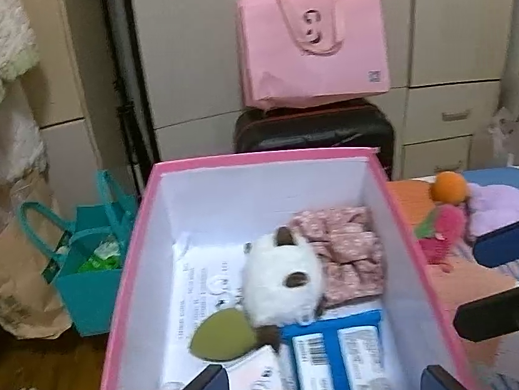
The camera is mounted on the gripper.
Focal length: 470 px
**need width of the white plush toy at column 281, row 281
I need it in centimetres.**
Best guess: 6.4 cm.

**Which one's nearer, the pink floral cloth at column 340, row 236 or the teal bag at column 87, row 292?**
The pink floral cloth is closer.

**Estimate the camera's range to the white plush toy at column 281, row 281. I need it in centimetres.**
Roughly 36.4 cm from the viewpoint.

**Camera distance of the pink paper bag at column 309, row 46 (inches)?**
Around 36.7 in.

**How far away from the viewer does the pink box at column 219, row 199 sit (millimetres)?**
Looks like 441 mm.

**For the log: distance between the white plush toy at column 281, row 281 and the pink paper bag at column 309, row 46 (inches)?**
They're about 29.4 in apart.

